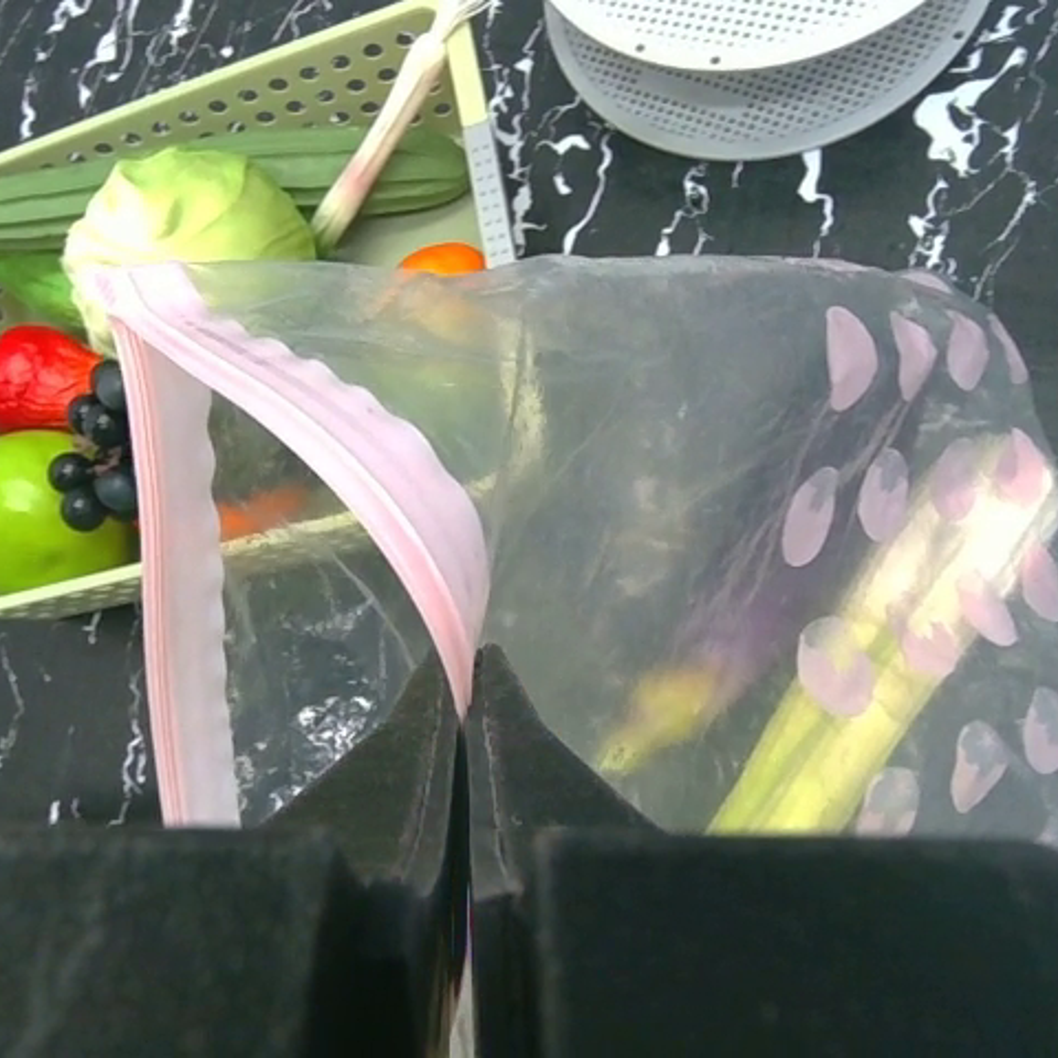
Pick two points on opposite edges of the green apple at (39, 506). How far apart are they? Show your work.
Physical span ≈ 6.9 cm
Opposite edges: (20, 430), (59, 581)
Span in pixels = √((59 - 20)² + (581 - 430)²) = 156 px
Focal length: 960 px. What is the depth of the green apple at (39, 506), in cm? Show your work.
Depth = focal length × physical span / span in pixels = 960 × 6.9 / 156 = 42.5 cm
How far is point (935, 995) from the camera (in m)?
0.03
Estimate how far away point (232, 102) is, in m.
0.42
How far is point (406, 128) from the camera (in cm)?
41.1
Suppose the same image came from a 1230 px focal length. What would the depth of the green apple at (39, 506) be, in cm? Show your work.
Depth = focal length × physical span / span in pixels = 1230 × 6.9 / 156 = 54.4 cm
